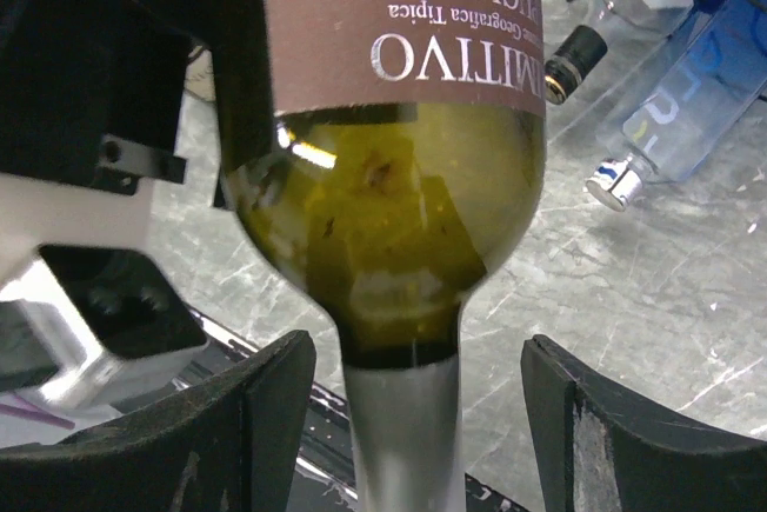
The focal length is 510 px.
If the wine bottle located at (385, 199) were picked up and set down at the blue bottle located at (675, 112), it would have traveled across the image to the right.
Against the blue bottle located at (675, 112), in depth from the camera, the wine bottle located at (385, 199) is closer.
Sliding the blue bottle located at (675, 112) over to the wine bottle located at (385, 199) would move it in the image in this vertical direction: down.
